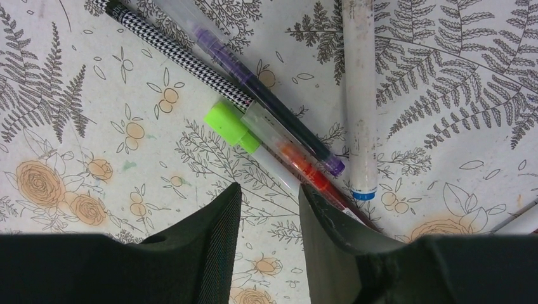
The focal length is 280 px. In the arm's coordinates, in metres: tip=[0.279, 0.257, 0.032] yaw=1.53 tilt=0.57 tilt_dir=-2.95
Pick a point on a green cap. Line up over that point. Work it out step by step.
Green cap: pixel (221, 120)
Going straight down, the gripper lands at: (276, 171)
Gap right in the image ≈ -0.030 m
Gap up in the image ≈ 0.034 m
Image right, in the arm's axes = (cos(yaw), sin(yaw)) = (cos(1.53), sin(1.53)) = (0.041, 0.999)
Image up, in the arm's axes = (-sin(yaw), cos(yaw)) = (-0.999, 0.041)
Move = gap right · image right + gap up · image up = -0.030 · (0.041, 0.999) + 0.034 · (-0.999, 0.041) = (-0.035, -0.029) m
Target = tip + move = (0.279, 0.257) + (-0.035, -0.029) = (0.244, 0.228) m
Length of the move = √((-0.035)² + (-0.029)²) = 0.045 m
Already lined up (within 0.02 m)? 0.045 ≥ 0.02, so no
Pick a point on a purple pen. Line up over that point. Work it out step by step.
Purple pen: pixel (313, 145)
Going straight down, the gripper lands at: (276, 171)
Gap right in the image ≈ 0.021 m
Gap up in the image ≈ 0.020 m
Image right, in the arm's axes = (cos(yaw), sin(yaw)) = (cos(1.53), sin(1.53)) = (0.041, 0.999)
Image up, in the arm's axes = (-sin(yaw), cos(yaw)) = (-0.999, 0.041)
Move = gap right · image right + gap up · image up = 0.021 · (0.041, 0.999) + 0.020 · (-0.999, 0.041) = (-0.019, 0.022) m
Target = tip + move = (0.279, 0.257) + (-0.019, 0.022) = (0.260, 0.279) m
Length of the move = √((-0.019)² + 0.022²) = 0.029 m
Already lined up (within 0.02 m)? 0.029 ≥ 0.02, so no
